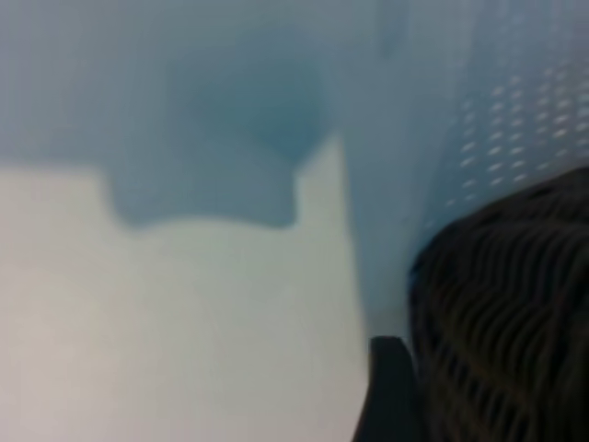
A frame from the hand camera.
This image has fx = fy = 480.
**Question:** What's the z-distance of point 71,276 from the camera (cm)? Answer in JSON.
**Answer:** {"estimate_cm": 13.3}

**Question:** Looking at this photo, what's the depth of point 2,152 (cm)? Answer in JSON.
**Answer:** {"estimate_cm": 11.7}

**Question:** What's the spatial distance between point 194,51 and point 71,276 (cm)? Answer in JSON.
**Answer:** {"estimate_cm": 7.1}

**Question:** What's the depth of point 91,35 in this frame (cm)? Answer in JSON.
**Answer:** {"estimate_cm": 11.4}

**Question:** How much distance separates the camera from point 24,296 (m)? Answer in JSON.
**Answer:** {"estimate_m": 0.129}

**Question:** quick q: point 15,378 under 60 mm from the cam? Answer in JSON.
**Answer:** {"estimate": false}

